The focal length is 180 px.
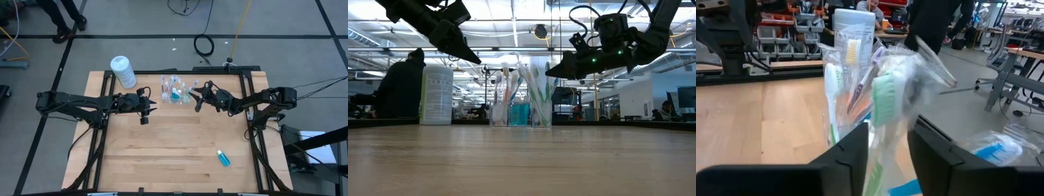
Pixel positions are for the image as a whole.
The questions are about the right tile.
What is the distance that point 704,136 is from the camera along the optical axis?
29.6 centimetres

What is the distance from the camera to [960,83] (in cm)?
315.4

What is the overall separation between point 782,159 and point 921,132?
0.257 meters

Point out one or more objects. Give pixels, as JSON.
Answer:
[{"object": "wrapped green toothbrush", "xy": [883, 111]}]

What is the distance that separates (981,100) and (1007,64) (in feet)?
2.164

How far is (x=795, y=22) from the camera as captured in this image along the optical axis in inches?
74.30

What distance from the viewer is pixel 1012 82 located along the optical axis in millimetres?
2158

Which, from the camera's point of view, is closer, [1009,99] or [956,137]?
[956,137]

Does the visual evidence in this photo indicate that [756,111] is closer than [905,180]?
No

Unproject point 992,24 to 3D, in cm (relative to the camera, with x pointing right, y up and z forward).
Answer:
(330.2, 200.7, 468.9)

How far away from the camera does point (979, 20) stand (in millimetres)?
4841

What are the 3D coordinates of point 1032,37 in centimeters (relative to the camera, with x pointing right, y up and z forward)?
(197.9, 74.8, 212.4)

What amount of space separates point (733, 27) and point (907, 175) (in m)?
0.505

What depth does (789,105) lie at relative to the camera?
0.412 metres

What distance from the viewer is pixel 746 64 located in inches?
19.80

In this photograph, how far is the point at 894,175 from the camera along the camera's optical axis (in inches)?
10.37

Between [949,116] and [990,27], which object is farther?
[990,27]

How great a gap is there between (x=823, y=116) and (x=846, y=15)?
24.1cm
